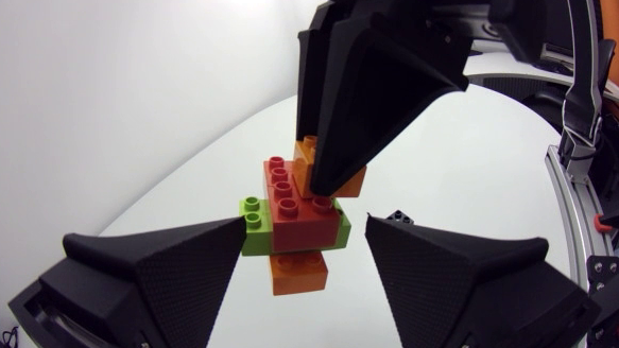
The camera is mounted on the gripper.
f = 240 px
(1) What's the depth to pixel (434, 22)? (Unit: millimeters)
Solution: 60 mm
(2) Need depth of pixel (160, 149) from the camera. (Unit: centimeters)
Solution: 57.8 cm
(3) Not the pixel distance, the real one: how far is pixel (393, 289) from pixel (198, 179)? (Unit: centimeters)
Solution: 54.1 cm
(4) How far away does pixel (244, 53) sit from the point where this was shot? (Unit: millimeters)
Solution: 748 mm
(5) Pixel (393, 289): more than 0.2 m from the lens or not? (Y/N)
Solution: N
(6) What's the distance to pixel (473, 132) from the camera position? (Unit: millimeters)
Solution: 455 mm
